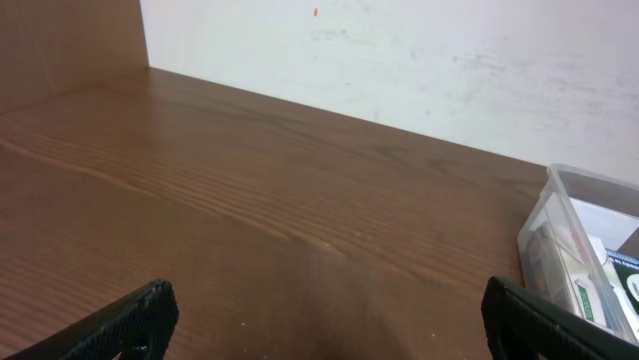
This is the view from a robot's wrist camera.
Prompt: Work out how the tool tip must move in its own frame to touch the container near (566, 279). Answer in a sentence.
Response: Move 20.4 cm to the right, 11.9 cm down and 13.4 cm forward.

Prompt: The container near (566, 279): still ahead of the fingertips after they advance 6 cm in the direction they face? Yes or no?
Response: Yes

